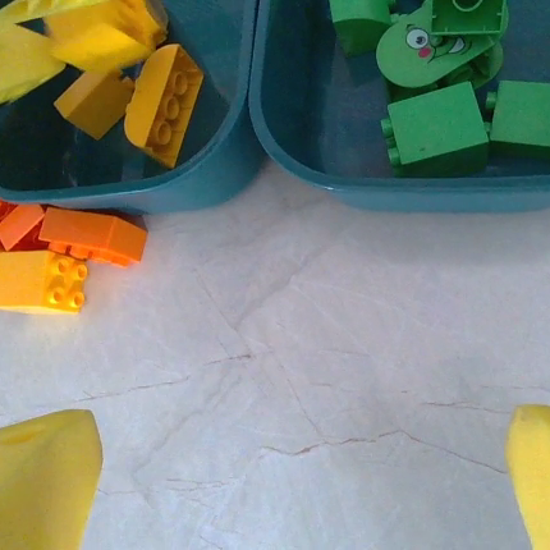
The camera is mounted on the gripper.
**Question:** In the camera image, is it false that the green brick located at (536, 115) isn't on the stray orange brick located at (99, 237)'s left?
**Answer:** No.

**Question:** If the camera turned away from the green brick located at (536, 115) by mistake, from which edge of the view would the green brick located at (536, 115) leave, right or left?
**Answer:** Right.

**Question:** If the screen darkens row by row starting at the top, which of the stray orange brick located at (99, 237) or the green brick located at (536, 115) goes dark first?
**Answer:** The green brick.

